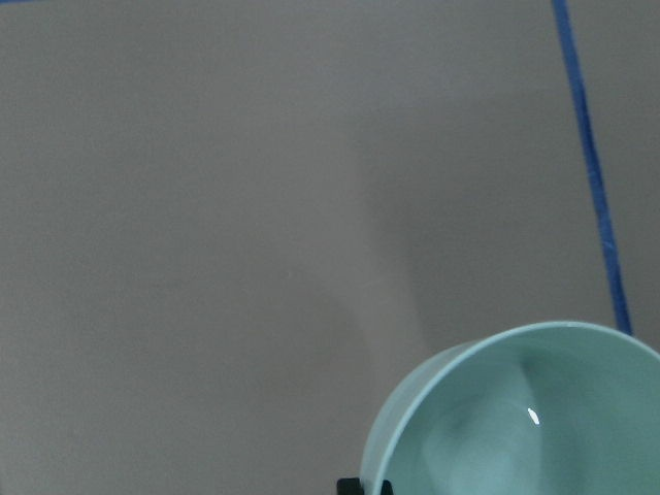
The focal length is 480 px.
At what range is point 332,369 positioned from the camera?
0.235 meters

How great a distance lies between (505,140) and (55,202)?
0.226 m

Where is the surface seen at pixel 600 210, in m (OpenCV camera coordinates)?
(0.151, -0.022, 0.268)

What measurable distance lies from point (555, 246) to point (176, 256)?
0.198 metres

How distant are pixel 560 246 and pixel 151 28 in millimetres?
238

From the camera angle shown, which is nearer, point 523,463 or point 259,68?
point 523,463

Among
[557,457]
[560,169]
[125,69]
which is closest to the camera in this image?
[557,457]

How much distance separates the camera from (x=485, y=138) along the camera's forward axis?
0.257m

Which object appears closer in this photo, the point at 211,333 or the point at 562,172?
the point at 211,333

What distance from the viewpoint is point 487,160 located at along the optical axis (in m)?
0.257

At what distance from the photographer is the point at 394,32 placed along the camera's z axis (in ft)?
0.821

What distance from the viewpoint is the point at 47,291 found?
0.213 meters

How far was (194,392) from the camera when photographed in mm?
223

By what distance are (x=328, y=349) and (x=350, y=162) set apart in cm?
9.4

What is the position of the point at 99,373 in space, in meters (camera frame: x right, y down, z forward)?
(-0.104, 0.056, 0.216)

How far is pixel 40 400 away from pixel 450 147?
22.9 centimetres

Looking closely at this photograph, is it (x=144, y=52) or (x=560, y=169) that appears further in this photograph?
(x=560, y=169)

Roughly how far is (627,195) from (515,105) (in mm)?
83

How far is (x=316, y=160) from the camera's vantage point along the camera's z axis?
0.239m

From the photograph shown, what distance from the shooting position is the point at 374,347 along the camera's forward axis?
0.239 m

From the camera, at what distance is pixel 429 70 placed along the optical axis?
0.253 m

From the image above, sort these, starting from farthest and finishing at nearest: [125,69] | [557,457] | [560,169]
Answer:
1. [560,169]
2. [125,69]
3. [557,457]

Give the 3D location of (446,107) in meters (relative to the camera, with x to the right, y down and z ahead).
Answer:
(0.061, -0.075, 0.254)
